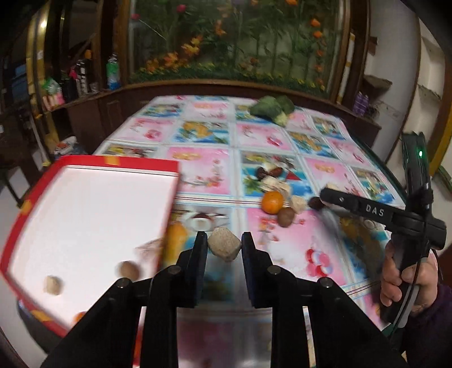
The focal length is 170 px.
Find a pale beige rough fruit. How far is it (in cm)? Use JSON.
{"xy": [225, 245], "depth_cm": 11.1}
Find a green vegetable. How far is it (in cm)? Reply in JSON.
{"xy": [288, 106], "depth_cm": 47.1}
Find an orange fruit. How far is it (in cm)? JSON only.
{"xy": [272, 202], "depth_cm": 21.9}
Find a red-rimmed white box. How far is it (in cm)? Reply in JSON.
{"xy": [85, 219], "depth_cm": 18.0}
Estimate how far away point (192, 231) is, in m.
0.204
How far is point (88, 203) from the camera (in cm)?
20.0
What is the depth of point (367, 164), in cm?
38.6
